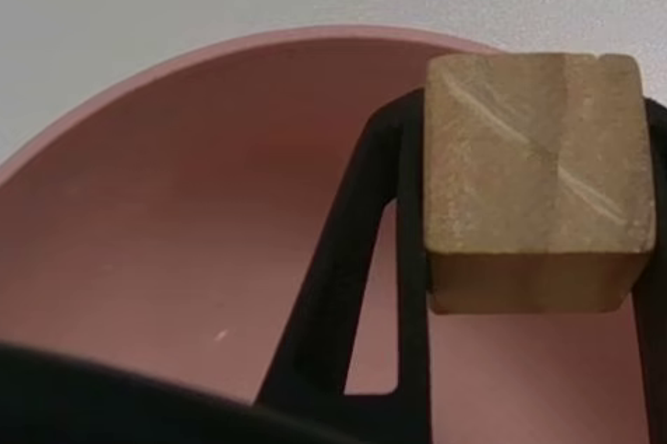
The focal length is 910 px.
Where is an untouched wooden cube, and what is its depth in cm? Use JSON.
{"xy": [538, 171], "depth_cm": 12.6}
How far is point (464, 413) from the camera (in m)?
0.20
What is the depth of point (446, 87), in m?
0.13
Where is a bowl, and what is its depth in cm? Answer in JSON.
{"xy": [121, 252], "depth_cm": 17.9}
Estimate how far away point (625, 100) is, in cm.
13.1
